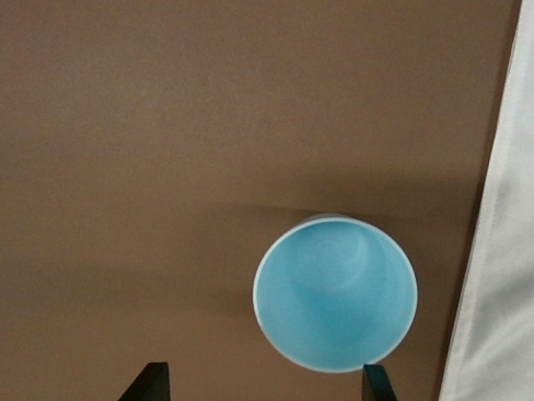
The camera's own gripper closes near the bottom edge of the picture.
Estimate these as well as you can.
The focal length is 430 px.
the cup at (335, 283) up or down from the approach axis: Up
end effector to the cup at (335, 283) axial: 4.8 in
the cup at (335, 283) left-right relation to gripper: Right
